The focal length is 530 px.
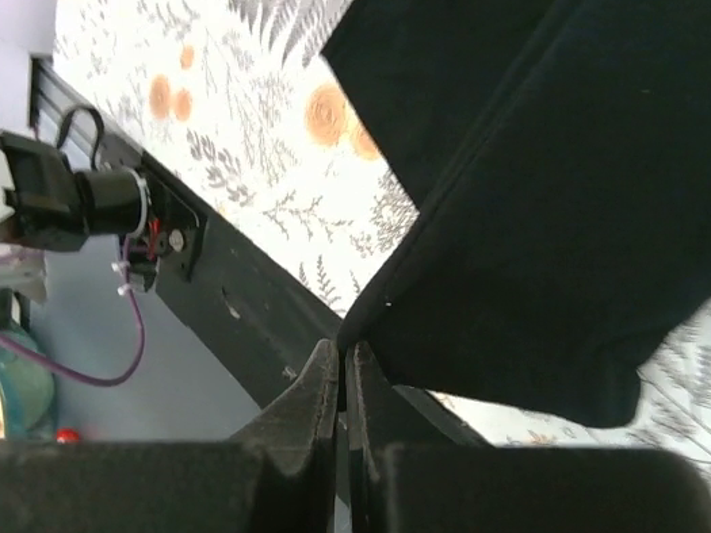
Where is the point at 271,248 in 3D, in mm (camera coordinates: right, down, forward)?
(-63, -13, 398)

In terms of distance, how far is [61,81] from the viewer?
2.075ft

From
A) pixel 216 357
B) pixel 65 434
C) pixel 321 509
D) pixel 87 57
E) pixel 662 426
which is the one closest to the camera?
pixel 321 509

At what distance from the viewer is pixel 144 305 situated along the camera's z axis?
553mm

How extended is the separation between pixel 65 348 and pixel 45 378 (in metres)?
0.073

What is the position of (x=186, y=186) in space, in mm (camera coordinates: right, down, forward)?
(-151, -72, 474)

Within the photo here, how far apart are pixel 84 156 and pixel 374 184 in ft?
1.449

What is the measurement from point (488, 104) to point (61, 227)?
352 mm

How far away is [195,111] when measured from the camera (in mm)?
446

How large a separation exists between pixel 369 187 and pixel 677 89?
17.6cm

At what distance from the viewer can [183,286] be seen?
49.5cm

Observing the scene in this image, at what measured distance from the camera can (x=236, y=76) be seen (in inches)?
15.92

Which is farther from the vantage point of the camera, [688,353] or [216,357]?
[216,357]

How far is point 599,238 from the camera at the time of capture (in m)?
0.213

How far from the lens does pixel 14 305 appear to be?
2.886ft

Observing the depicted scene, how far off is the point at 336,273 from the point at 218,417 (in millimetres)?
211

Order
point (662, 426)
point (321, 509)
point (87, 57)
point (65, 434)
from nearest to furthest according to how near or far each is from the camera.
point (321, 509), point (662, 426), point (87, 57), point (65, 434)

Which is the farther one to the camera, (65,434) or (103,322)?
(65,434)

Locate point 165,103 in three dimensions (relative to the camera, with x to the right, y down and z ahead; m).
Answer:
(-0.170, -0.146, 0.478)

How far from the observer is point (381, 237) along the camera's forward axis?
1.073 feet

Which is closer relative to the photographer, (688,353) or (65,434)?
(688,353)

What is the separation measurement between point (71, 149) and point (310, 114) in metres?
0.425

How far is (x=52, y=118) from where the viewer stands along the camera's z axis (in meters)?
0.667
